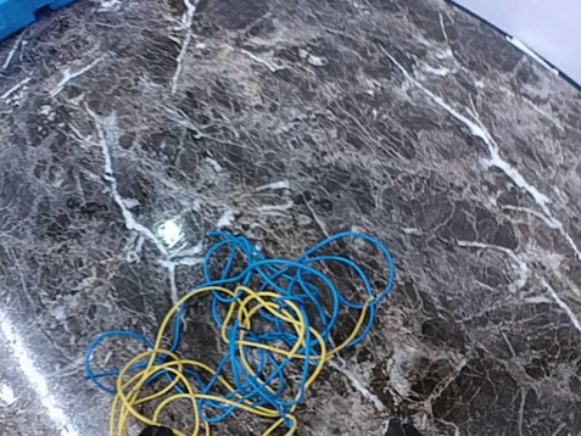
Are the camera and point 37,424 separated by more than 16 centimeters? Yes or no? Yes
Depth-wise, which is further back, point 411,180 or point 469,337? That would be point 411,180.
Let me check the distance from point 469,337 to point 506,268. It comes to 5.6 centimeters.
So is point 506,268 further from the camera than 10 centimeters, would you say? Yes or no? Yes
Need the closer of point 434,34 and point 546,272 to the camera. Point 546,272 is closer to the camera.
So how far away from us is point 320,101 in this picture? 32.3 centimeters from the camera.
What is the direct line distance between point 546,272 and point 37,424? Roughly 36.9 centimeters.
